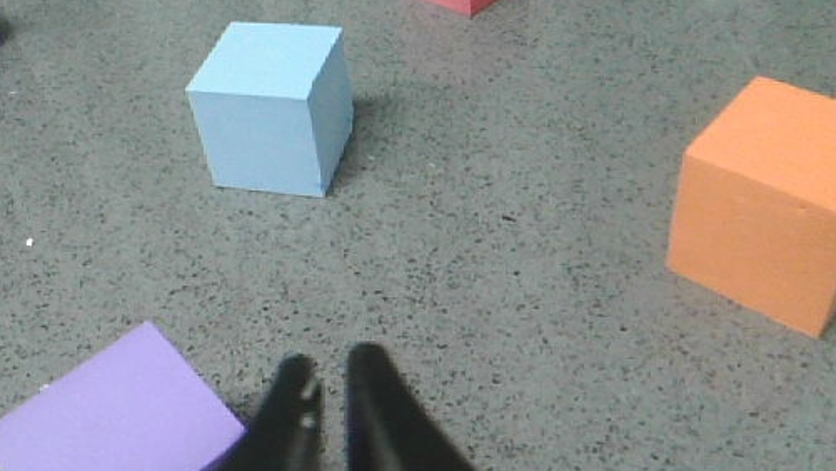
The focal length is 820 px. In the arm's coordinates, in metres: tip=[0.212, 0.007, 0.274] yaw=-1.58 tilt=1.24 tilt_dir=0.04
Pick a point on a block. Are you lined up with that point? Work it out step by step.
Block: pixel (770, 202)
Spot straight below the gripper: below the picture
Gap right in the picture ≈ 0.135 m
Gap up in the picture ≈ 0.147 m
Picture right, in the arm's axes = (cos(yaw), sin(yaw)) = (cos(-1.58), sin(-1.58)) = (-0.009, -1.000)
Picture up, in the arm's axes = (-sin(yaw), cos(yaw)) = (1.000, -0.009)
Move = gap right × picture right + gap up × picture up = 0.135 × (-0.009, -1.000) + 0.147 × (1.000, -0.009) = (0.146, -0.136) m
New position = tip + move = (0.212, 0.007) + (0.146, -0.136) = (0.358, -0.129) m
Length of the move = √(0.146² + (-0.136)²) = 0.200 m
Lined up (within 0.02 m)? 0.200 ≥ 0.02, so no
